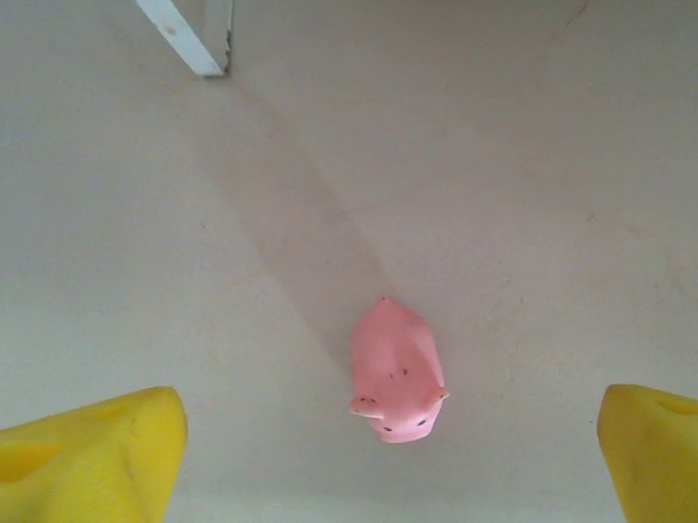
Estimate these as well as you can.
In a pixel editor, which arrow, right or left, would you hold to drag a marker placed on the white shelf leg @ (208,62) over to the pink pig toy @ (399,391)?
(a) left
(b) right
(b)
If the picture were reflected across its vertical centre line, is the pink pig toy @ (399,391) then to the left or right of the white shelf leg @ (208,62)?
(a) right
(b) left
(b)
